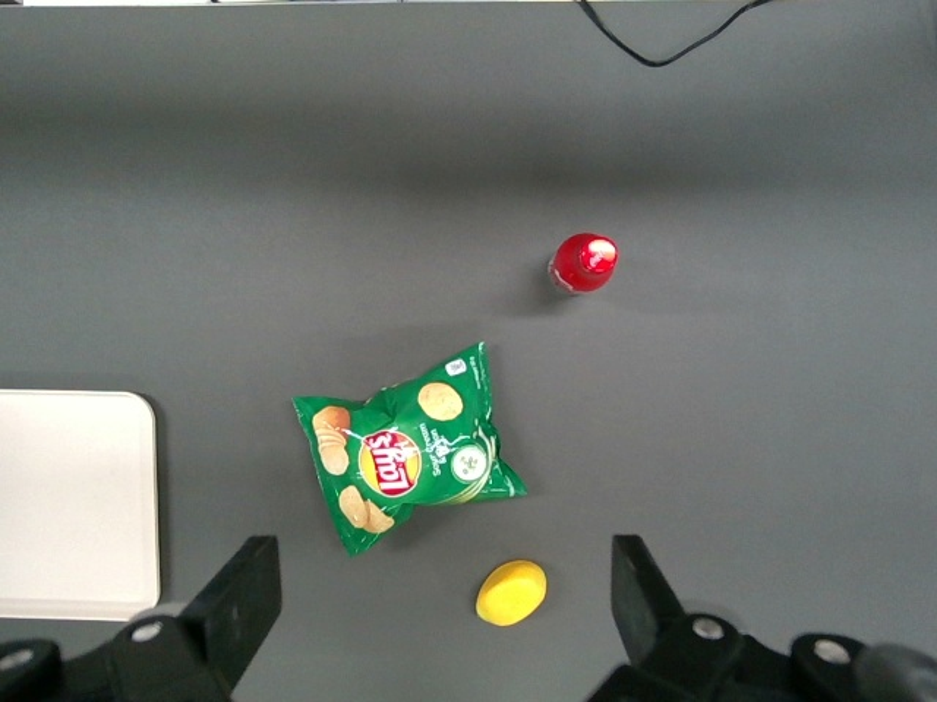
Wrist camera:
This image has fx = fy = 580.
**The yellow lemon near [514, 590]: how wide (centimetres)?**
5.5 cm

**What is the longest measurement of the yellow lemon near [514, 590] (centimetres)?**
7.8 cm

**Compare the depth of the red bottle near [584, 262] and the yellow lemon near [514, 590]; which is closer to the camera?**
the red bottle

